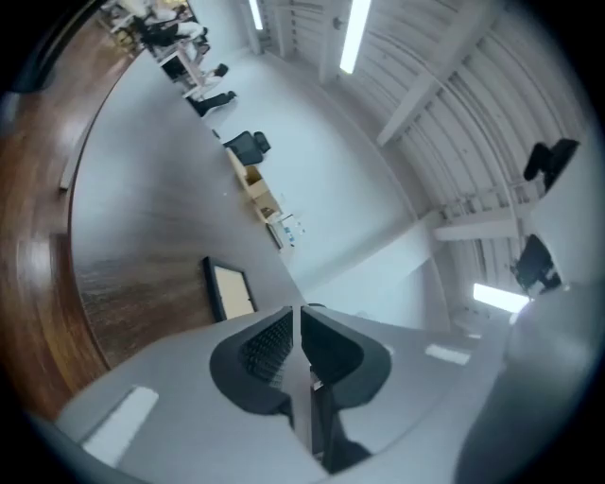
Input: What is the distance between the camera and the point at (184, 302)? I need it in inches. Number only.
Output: 4.6
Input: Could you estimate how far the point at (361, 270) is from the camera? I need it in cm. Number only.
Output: 153.7
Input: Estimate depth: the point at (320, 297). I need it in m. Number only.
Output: 1.558
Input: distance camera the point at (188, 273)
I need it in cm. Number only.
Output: 14.3
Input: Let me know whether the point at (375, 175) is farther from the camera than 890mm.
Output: Yes
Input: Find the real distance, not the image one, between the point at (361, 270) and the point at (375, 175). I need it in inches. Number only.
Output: 49.9
